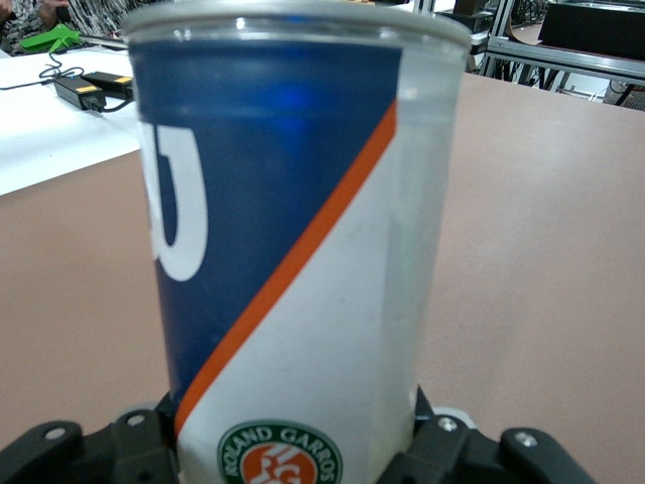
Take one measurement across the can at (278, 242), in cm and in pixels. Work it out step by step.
Physical span: about 6.6 cm
Edge pixels: (152, 242), (436, 242)
Apparent span = 436 - 152 = 284 px
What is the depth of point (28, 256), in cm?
36.7
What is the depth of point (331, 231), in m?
0.08
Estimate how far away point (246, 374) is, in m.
0.09
